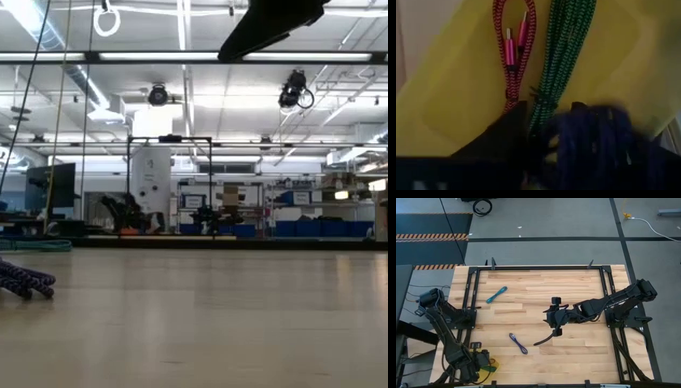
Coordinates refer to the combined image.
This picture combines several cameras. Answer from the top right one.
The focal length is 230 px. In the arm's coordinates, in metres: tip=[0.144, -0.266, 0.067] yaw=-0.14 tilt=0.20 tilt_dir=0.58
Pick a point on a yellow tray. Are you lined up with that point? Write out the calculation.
Yellow tray: at (642, 22)
Spot straight below the gripper: (529, 75)
Offset right in the image ≈ 0.096 m
Offset up in the image ≈ 0.043 m
Image right, in the arm's axes = (cos(yaw), sin(yaw)) = (cos(-0.14), sin(-0.14)) = (0.990, -0.140)
Image up, in the arm's axes = (-sin(yaw), cos(yaw)) = (0.140, 0.990)
Move = offset right × image right + offset up × image up = 0.096 × (0.990, -0.140) + 0.043 × (0.140, 0.990) = (0.101, 0.029) m
New position = tip + move = (0.144, -0.266) + (0.101, 0.029) = (0.245, -0.237) m
Length of the move = √(0.101² + 0.029²) = 0.105 m
Lined up (within 0.02 m)? 0.105 ≥ 0.02, so no
